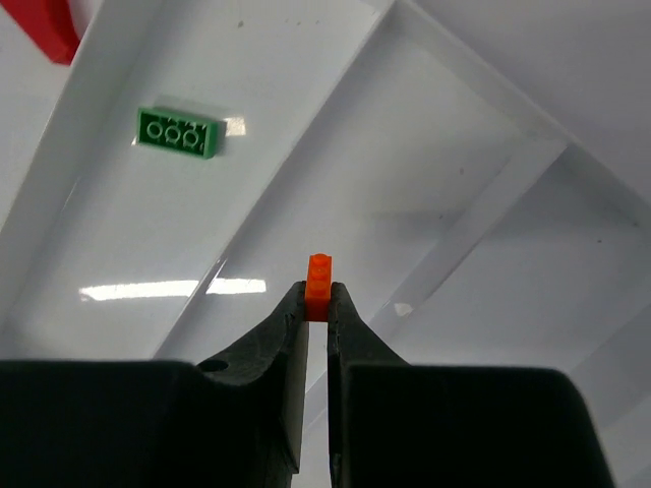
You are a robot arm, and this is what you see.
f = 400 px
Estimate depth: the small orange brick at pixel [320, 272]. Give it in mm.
130 millimeters.
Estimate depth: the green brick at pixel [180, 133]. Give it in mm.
171 millimeters.
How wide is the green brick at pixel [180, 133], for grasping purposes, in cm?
Best guess: 1.6 centimeters.
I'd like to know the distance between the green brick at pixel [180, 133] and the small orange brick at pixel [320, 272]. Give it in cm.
Best guess: 9.4 centimeters.
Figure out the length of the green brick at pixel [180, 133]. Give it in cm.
It measures roughly 3.5 centimeters.
